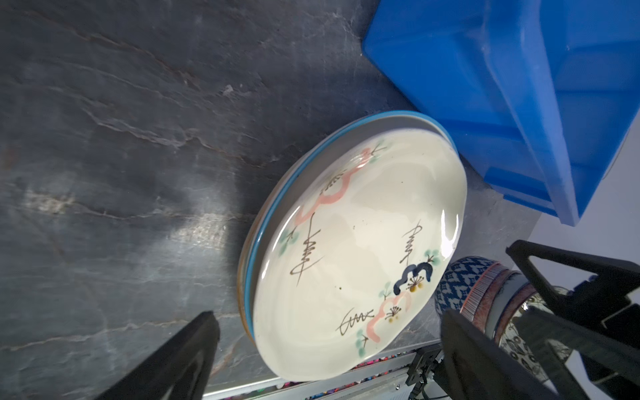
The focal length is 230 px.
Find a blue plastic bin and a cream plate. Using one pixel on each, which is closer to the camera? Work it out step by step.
Blue plastic bin: at (523, 74), depth ≈ 8.9 cm
Cream plate: at (363, 243), depth ≈ 17.9 cm
Depths: 8.9 < 17.9
Answer: blue plastic bin
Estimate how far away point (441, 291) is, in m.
0.296
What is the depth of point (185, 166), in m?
0.120
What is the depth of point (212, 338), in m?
0.093
